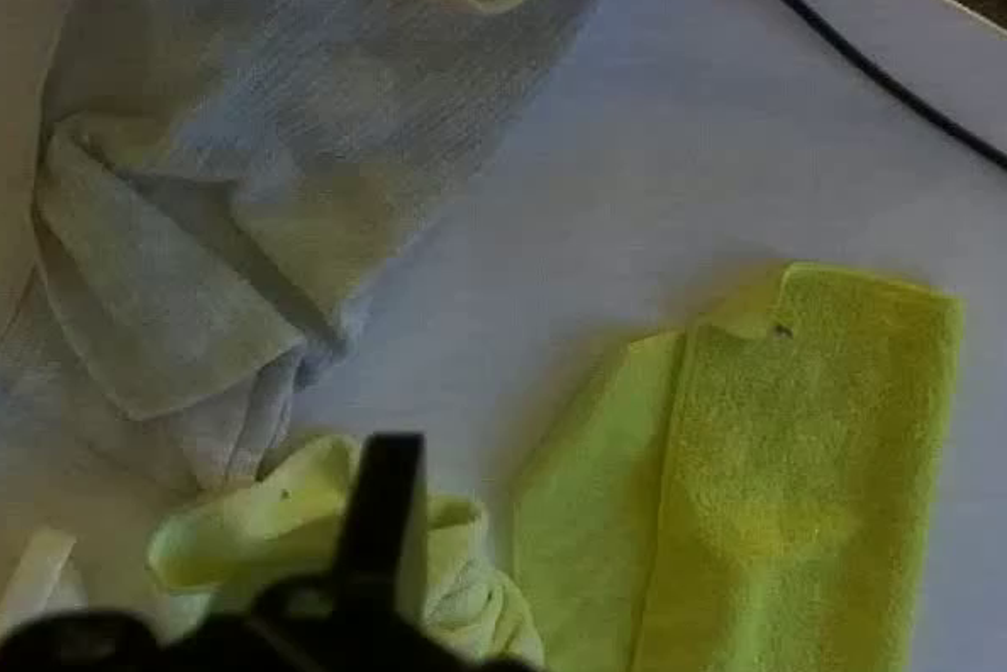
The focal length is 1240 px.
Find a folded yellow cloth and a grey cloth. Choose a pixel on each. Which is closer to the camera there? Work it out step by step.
Folded yellow cloth: pixel (812, 571), depth ≈ 63.8 cm
Grey cloth: pixel (302, 80), depth ≈ 54.7 cm
Comparison: 54.7 < 63.8
Closer: grey cloth
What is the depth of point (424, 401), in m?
0.60
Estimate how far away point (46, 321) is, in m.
0.57
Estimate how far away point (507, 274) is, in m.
0.58
